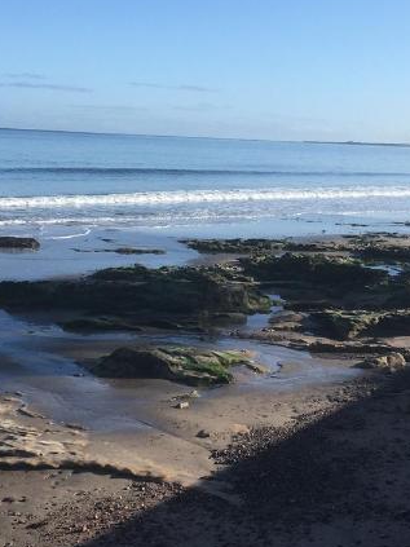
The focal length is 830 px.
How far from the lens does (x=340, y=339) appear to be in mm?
11873

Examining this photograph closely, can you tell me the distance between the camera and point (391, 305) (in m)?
14.2

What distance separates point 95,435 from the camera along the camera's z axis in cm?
779

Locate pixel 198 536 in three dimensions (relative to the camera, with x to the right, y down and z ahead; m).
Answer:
(-0.04, 1.70, 5.52)

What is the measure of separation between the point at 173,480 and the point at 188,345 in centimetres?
501

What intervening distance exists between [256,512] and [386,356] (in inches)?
205

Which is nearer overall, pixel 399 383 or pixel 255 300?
pixel 399 383

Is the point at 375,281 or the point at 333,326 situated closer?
the point at 333,326

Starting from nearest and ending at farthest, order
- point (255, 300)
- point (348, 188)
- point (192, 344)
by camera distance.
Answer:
point (192, 344) → point (255, 300) → point (348, 188)

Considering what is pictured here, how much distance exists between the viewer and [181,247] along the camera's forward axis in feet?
72.9

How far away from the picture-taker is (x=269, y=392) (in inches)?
367

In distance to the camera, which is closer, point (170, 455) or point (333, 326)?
point (170, 455)

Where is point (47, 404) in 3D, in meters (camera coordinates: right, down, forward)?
(-1.63, 1.35, 8.78)

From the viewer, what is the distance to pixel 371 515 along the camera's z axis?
5.65 metres

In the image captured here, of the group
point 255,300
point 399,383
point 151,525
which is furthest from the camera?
point 255,300

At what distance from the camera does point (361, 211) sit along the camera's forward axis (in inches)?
1399

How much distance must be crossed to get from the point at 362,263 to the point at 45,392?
36.6ft

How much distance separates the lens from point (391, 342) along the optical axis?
1148 centimetres

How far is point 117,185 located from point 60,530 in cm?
4143

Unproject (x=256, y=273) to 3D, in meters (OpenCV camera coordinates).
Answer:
(1.07, 0.00, 17.24)

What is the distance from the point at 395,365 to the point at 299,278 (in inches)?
261

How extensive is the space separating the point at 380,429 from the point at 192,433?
1.75 meters

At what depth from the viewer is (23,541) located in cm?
552
